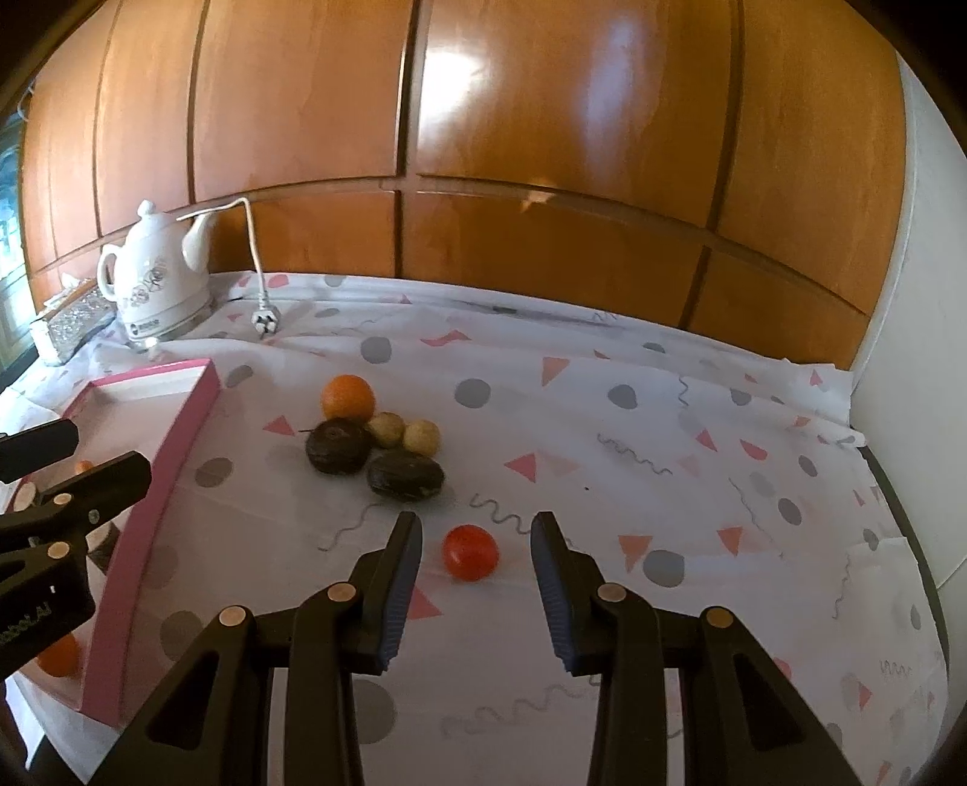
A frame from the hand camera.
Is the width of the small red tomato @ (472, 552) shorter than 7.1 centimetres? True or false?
true
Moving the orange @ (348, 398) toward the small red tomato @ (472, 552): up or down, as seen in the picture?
down
